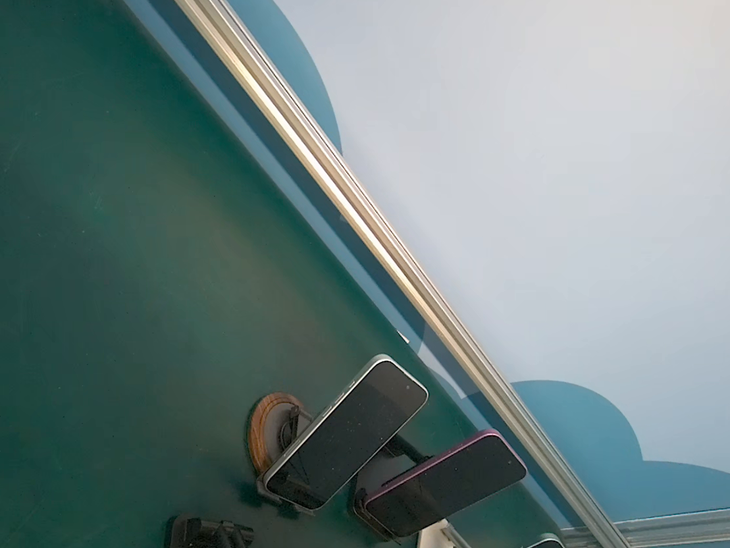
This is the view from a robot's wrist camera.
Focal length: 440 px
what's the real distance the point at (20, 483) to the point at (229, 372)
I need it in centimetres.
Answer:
The distance is about 17.6 cm.
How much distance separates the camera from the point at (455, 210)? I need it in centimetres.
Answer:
Roughly 55.7 cm from the viewpoint.
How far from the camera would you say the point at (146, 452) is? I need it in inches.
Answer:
Depth: 10.9 in.
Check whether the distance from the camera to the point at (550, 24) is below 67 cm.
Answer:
yes
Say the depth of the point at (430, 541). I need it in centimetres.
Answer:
Roughly 48.8 cm.
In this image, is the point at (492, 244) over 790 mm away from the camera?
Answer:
no
